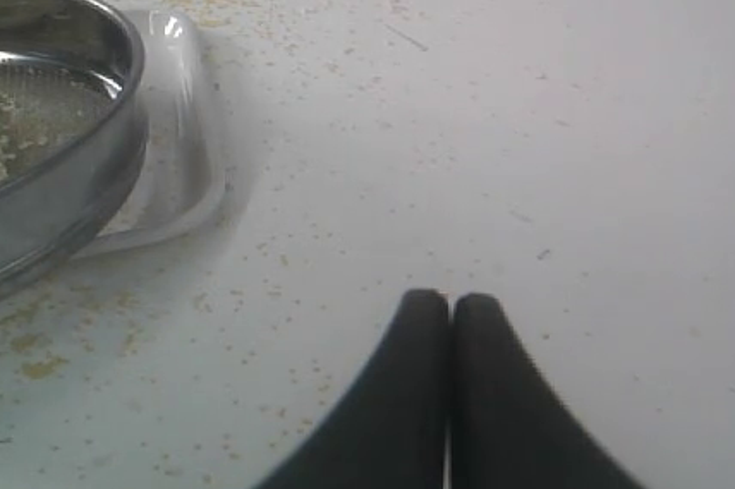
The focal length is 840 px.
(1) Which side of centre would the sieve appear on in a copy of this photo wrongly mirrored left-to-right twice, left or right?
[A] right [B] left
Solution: [B]
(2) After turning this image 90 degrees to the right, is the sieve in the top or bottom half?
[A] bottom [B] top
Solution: [B]
